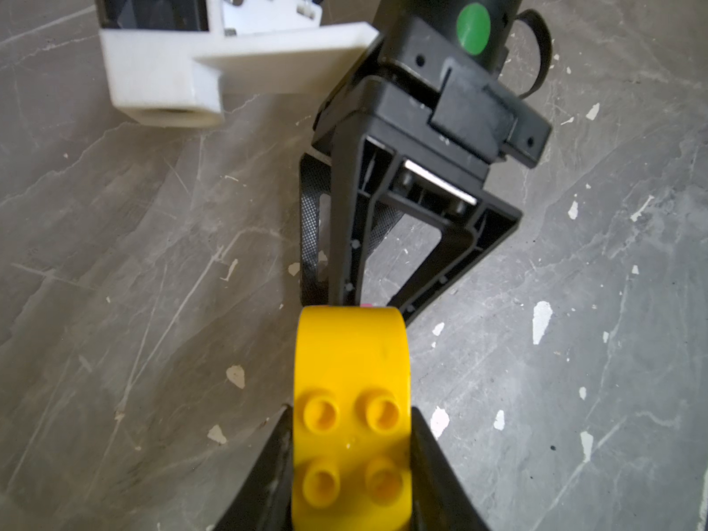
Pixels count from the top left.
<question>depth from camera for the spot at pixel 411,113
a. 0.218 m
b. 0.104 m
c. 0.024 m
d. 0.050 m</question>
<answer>b</answer>
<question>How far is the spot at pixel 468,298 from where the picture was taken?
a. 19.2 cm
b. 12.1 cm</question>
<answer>a</answer>
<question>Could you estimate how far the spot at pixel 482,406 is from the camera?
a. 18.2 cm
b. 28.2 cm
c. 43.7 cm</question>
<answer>a</answer>
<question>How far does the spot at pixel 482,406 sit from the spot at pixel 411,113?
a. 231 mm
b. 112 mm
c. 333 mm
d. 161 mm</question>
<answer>d</answer>
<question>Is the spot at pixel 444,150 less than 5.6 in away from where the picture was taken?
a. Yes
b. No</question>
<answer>a</answer>
